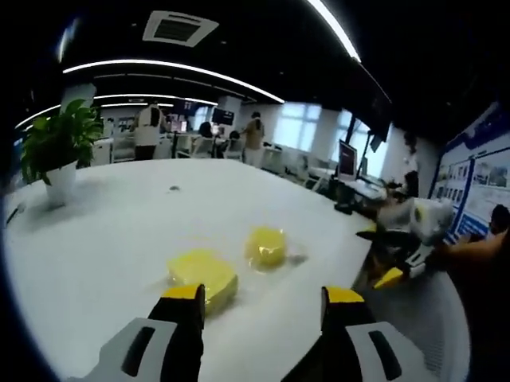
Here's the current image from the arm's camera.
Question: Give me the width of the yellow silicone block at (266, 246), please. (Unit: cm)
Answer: About 7.8 cm, judging by the image.

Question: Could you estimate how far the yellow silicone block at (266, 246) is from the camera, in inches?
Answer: The depth is 12.0 in.

